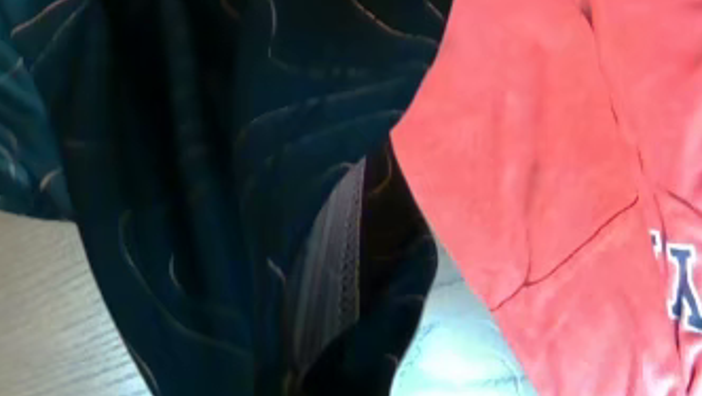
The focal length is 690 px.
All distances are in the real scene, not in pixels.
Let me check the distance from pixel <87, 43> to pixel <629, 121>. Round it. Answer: Around 23 centimetres.
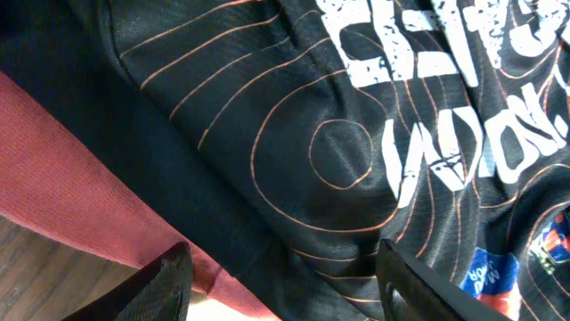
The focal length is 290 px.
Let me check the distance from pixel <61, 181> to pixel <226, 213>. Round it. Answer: Around 5 centimetres.
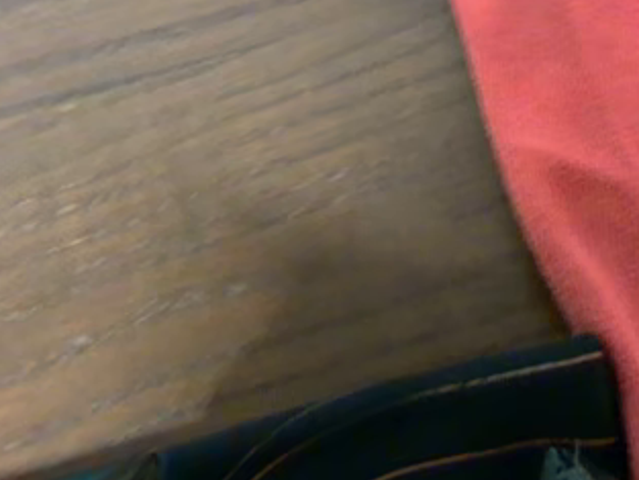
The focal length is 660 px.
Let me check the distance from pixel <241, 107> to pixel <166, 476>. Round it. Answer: Around 7 centimetres.
